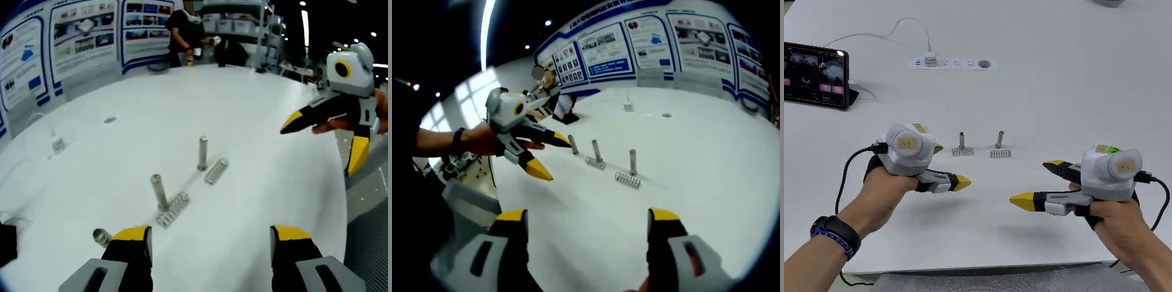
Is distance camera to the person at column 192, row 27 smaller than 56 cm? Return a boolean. False
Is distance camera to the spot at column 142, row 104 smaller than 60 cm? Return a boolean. True
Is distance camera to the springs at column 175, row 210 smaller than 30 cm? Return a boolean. True
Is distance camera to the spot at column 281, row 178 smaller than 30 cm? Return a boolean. True
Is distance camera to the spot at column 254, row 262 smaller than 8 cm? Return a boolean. False
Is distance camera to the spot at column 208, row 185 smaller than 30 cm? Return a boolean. True
